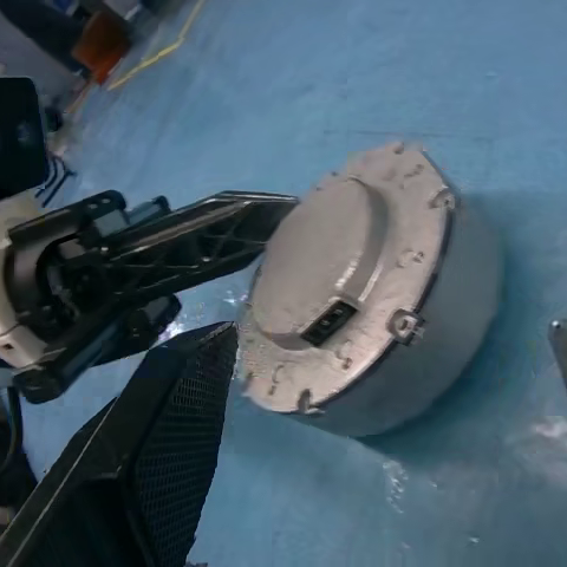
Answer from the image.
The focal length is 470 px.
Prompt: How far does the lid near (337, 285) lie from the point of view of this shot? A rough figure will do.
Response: 13 centimetres

